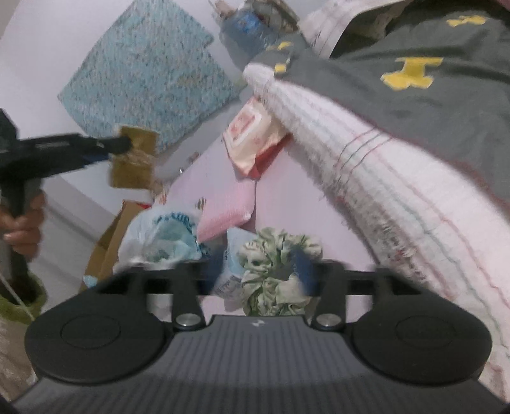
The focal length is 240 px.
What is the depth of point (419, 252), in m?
0.119
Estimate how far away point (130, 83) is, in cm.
168.5
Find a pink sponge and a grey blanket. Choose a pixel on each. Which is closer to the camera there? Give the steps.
Pink sponge: at (232, 209), depth ≈ 31.5 cm
Grey blanket: at (433, 84), depth ≈ 18.8 cm
Depths: 18.8 < 31.5
Closer to the camera: grey blanket
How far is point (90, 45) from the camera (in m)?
1.408
